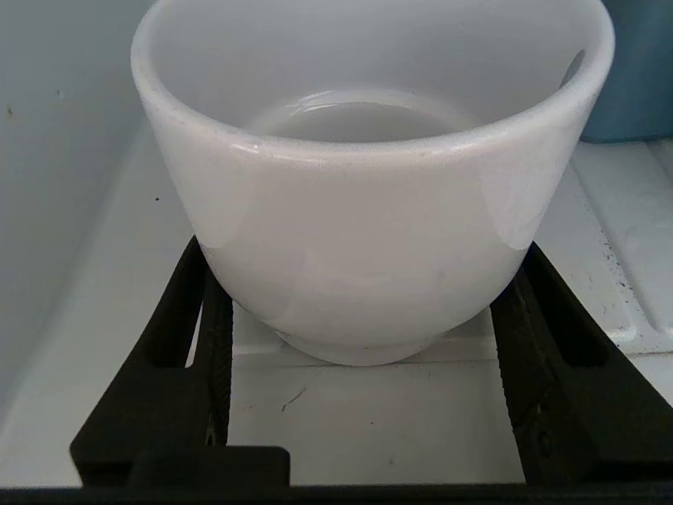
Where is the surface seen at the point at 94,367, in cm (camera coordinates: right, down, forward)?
(-7.1, 3.3, 12.9)

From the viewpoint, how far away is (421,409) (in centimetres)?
10.8

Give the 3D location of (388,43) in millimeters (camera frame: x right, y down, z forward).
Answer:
(13, -54, 118)

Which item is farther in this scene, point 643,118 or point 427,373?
point 643,118

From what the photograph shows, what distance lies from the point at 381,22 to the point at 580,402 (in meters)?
0.10

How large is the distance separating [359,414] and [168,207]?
0.10m

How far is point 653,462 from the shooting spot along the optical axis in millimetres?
62

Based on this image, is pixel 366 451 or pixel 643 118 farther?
pixel 643 118

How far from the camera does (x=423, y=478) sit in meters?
0.10

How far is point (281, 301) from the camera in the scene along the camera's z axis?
0.267ft

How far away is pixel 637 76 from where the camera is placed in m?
0.14

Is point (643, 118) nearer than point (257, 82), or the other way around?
point (257, 82)

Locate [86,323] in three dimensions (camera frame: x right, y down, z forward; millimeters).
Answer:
(-78, 22, 138)

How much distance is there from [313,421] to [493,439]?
0.04m

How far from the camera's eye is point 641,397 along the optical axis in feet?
0.23

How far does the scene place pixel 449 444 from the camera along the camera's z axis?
104mm

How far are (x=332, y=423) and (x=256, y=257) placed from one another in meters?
0.06

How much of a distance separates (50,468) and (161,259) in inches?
2.60

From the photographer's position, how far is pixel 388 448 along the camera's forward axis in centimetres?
10.4

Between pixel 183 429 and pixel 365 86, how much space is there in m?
0.10

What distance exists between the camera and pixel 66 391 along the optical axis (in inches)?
4.97
